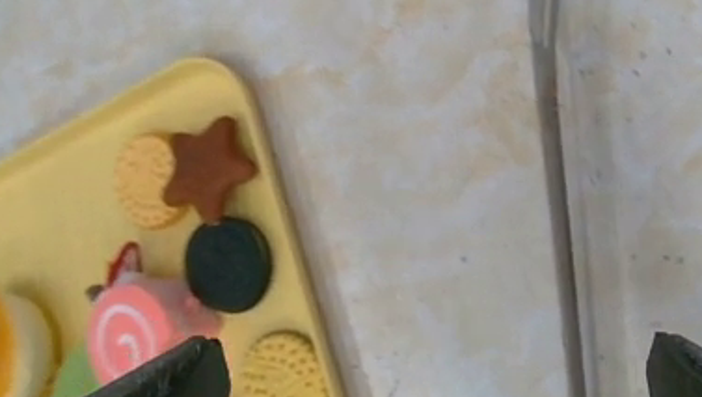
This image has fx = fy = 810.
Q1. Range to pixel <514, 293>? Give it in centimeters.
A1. 33.5 cm

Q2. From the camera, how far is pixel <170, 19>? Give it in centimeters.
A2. 43.3 cm

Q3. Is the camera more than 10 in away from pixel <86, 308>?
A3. Yes

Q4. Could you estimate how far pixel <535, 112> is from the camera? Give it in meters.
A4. 0.332 m

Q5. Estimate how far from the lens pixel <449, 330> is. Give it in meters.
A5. 0.350 m

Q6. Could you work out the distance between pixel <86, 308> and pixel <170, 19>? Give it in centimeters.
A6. 16.1 cm

